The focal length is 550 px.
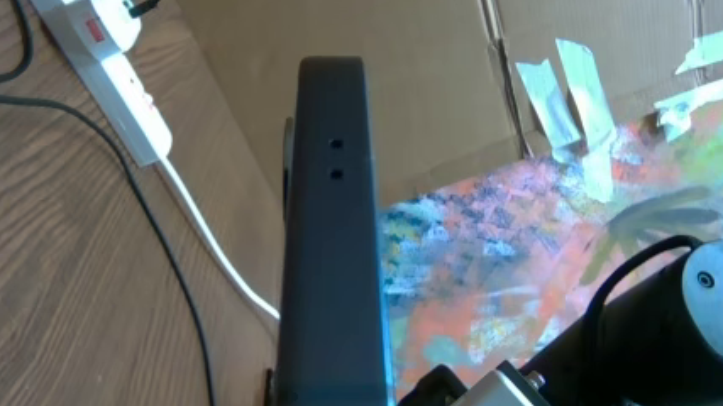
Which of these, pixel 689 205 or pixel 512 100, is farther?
pixel 689 205

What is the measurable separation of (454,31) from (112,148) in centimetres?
60.8

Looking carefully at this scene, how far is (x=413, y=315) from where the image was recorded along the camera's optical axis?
116.4 centimetres

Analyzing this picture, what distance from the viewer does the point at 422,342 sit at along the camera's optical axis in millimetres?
1199

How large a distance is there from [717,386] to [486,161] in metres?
0.826

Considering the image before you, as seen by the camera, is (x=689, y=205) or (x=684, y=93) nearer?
(x=684, y=93)

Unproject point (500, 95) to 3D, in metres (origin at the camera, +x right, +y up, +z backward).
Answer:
(0.236, 0.182, -0.961)

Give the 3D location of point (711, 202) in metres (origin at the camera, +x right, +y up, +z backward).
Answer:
(0.681, 0.000, -1.095)

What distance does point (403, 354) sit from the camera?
1.207 meters

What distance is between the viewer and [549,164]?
40.71 inches

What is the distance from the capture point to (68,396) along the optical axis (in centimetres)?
31.5

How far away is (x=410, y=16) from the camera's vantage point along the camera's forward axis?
88.3 cm

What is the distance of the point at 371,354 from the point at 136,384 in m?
0.369

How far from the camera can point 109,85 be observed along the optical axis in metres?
0.471

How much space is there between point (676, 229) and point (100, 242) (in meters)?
1.091

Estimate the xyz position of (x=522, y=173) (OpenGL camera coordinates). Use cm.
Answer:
(29.7, 5.4, -103.7)

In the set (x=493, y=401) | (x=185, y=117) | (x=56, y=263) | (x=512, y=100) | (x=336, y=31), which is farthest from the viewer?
(x=512, y=100)

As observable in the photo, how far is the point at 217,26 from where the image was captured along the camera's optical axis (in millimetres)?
853

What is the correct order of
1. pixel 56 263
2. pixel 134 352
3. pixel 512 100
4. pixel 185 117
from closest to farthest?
1. pixel 56 263
2. pixel 134 352
3. pixel 185 117
4. pixel 512 100

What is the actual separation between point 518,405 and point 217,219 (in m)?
0.546

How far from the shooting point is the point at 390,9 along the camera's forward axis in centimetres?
87.4

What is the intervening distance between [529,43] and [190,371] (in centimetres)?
74.3
